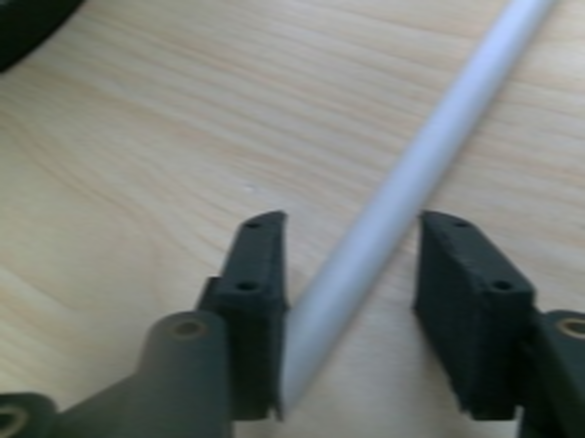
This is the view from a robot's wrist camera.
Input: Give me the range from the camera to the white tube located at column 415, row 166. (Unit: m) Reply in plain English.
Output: The depth at the white tube located at column 415, row 166 is 0.125 m.
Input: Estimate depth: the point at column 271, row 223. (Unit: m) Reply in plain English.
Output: The point at column 271, row 223 lies at roughly 0.093 m from the camera.
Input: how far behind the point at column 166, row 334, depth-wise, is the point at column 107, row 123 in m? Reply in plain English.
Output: Depth-wise, the point at column 107, row 123 exceeds the point at column 166, row 334 by 0.084 m.
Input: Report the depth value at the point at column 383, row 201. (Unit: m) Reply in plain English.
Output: From the lens, the point at column 383, row 201 is about 0.122 m away.
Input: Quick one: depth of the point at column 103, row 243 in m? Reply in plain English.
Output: The point at column 103, row 243 has a depth from the camera of 0.131 m.
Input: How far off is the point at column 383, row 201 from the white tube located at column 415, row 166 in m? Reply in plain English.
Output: In the real scene, the white tube located at column 415, row 166 and the point at column 383, row 201 are separated by 0.014 m, point to point.
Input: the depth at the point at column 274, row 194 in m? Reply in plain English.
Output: In this image, the depth of the point at column 274, row 194 is roughly 0.131 m.
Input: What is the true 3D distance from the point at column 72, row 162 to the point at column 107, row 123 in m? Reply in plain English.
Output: The straight-line distance between the point at column 72, row 162 and the point at column 107, row 123 is 0.016 m.
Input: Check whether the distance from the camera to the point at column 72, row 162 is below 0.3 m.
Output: yes
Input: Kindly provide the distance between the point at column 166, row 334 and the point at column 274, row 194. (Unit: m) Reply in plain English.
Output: A string stretched from the point at column 166, row 334 to the point at column 274, row 194 would measure 0.069 m.
